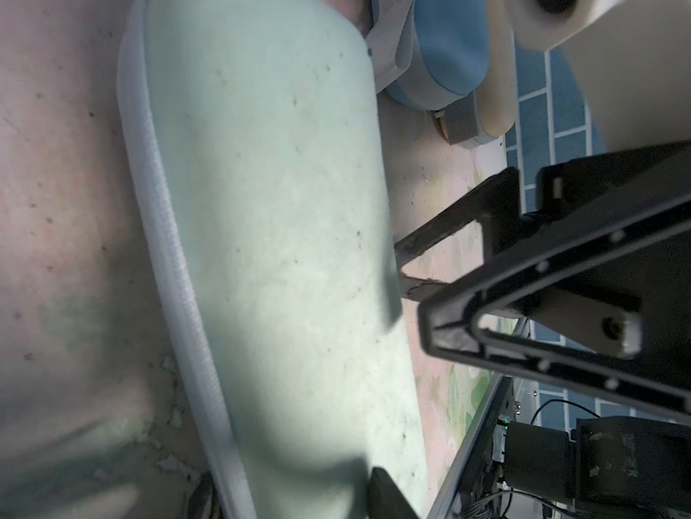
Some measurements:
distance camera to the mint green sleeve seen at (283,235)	8 cm
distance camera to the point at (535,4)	11 cm
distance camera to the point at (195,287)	7 cm
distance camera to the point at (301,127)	9 cm
